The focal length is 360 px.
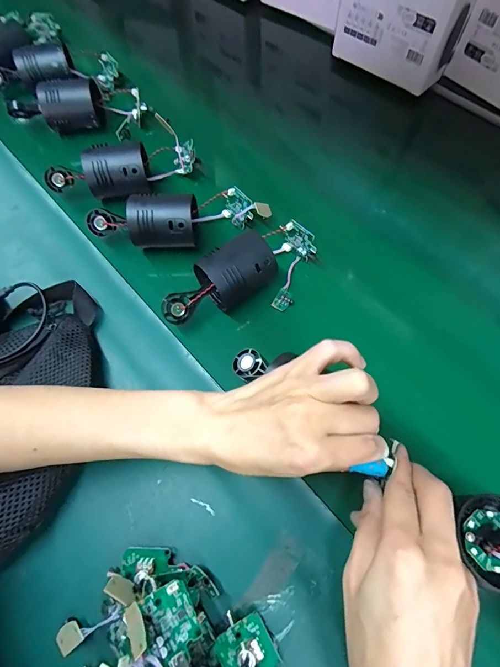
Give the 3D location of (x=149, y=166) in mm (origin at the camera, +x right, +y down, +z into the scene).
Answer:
(-120, -201, 429)

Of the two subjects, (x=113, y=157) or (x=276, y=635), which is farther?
(x=113, y=157)

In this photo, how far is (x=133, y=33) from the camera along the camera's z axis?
32.19 inches

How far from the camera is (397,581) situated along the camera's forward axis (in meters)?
0.173

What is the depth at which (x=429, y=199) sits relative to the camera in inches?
25.28

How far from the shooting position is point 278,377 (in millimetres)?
227

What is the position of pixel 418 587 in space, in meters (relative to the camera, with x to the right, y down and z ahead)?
(0.080, 0.121, 0.170)

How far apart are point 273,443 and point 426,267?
26.43 inches

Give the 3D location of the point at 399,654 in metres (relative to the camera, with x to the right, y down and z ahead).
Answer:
(0.069, 0.147, 0.164)

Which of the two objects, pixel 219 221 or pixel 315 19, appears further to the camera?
pixel 315 19

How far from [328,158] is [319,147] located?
0.029 metres

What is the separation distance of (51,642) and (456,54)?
750 millimetres

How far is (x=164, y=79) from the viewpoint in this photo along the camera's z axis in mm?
881

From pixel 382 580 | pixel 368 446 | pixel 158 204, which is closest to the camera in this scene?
pixel 382 580

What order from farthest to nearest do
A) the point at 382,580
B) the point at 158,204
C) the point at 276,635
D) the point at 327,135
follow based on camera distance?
the point at 327,135
the point at 158,204
the point at 276,635
the point at 382,580

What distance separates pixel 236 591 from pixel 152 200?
35.1 centimetres

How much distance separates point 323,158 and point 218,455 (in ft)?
2.178

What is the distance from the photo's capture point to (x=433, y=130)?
0.556 metres

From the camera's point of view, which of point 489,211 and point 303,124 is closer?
point 489,211

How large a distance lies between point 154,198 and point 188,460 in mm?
260

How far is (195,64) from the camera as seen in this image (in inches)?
33.66

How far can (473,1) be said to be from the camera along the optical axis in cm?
42.5

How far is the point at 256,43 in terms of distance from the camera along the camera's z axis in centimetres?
64.9
